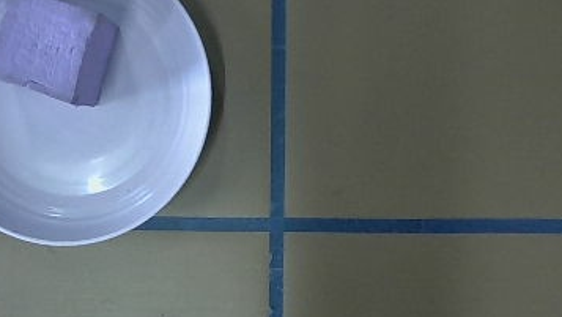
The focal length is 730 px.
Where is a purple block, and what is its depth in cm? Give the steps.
Location: (52, 43)
Endpoints: (37, 90), (66, 4)
Size in pixels = sqrt((66 - 37)^2 + (90 - 4)^2) = 91 px
Actual size: about 5.6 cm
Distance from the camera = focal length * actual size / size in pixels = 730 * 5.6 / 91 = 44.9 cm
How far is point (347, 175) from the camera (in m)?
0.497
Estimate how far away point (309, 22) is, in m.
0.496
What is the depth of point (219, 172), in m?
0.504
